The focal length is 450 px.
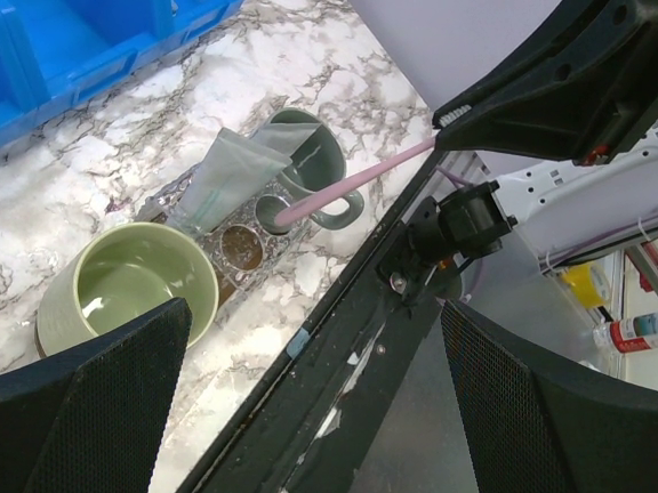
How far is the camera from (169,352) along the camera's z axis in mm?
132

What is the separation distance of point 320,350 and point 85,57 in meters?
0.38

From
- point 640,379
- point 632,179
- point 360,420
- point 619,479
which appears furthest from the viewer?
point 640,379

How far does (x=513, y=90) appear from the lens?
23.7 cm

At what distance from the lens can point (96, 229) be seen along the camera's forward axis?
1.269ft

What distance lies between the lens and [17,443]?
0.229ft

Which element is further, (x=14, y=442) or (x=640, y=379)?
(x=640, y=379)

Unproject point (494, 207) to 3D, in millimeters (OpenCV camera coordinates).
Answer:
(194, -46, 523)

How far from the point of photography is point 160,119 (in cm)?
46.6

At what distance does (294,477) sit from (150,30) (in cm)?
44.2

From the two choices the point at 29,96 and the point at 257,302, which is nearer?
the point at 29,96

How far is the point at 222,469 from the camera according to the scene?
0.38m

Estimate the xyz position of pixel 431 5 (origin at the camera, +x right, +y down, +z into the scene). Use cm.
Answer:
(17.1, -40.4, 74.6)

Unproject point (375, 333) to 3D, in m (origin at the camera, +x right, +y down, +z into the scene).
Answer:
(0.056, 0.106, 0.540)

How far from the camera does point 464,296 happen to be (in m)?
0.67

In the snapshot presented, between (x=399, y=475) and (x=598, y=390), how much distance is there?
47.2cm

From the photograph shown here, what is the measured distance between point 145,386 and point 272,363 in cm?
34.1

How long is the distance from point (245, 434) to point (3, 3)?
370mm

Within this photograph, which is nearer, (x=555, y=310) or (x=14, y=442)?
(x=14, y=442)

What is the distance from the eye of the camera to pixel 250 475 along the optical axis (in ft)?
1.28

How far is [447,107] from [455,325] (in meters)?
0.18

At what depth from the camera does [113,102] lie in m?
0.44

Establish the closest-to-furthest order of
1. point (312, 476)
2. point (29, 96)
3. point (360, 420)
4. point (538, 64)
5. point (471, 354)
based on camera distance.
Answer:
1. point (471, 354)
2. point (538, 64)
3. point (29, 96)
4. point (312, 476)
5. point (360, 420)
